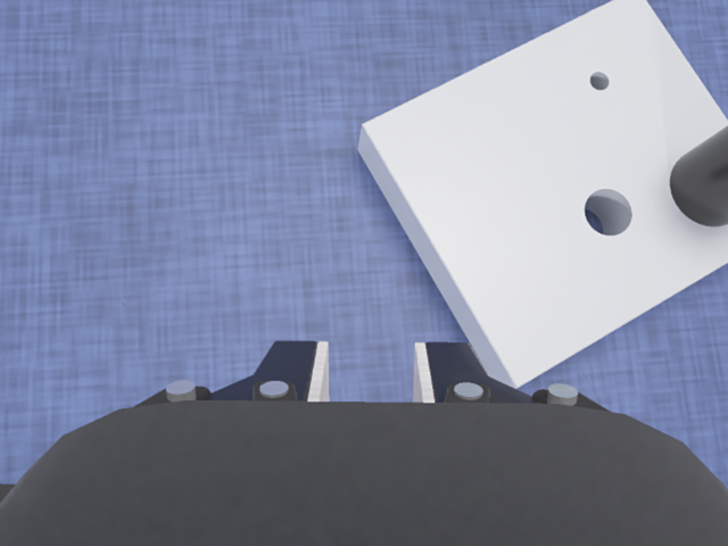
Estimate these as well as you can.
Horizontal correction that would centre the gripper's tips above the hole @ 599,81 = 140 mm
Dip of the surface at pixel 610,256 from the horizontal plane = 0 deg
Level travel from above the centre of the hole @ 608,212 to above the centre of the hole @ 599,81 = 49 mm
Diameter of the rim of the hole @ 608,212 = 17 mm
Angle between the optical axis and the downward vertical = 12 deg
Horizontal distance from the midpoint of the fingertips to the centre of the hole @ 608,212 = 107 mm
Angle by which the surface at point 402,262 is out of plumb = 90 deg
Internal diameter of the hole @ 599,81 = 7 mm
